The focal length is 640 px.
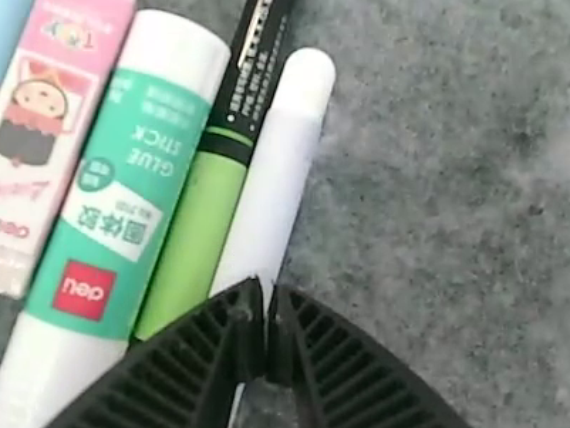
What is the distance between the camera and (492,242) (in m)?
0.152

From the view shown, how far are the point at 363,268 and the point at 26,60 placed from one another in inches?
3.18

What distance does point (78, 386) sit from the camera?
0.120 m

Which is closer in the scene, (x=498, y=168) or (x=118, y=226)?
(x=118, y=226)

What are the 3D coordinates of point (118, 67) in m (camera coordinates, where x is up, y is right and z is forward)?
(0.028, -0.031, 0.122)

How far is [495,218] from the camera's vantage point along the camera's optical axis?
6.01 inches

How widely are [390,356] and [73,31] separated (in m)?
0.082

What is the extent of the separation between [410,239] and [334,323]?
41mm

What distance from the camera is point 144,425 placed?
0.093 m

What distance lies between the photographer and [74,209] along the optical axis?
118 millimetres

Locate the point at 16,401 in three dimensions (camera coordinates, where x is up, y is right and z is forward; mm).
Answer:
(-33, -48, 118)

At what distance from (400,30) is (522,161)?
44 millimetres

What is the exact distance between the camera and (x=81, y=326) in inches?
4.68

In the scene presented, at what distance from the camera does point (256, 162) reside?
0.135 meters

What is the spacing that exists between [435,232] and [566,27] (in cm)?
6.4

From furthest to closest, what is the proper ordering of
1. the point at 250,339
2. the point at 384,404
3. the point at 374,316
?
the point at 374,316, the point at 250,339, the point at 384,404

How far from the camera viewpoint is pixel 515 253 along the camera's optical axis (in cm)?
15.3

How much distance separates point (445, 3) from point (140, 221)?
0.296ft

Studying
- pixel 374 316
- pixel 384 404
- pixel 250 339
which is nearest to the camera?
pixel 384 404

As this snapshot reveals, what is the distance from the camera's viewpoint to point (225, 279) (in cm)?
13.3

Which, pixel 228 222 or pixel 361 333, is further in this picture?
pixel 228 222

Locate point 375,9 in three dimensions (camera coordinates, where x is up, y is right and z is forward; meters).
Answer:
(0.048, 0.021, 0.150)

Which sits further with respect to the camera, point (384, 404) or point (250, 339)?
point (250, 339)
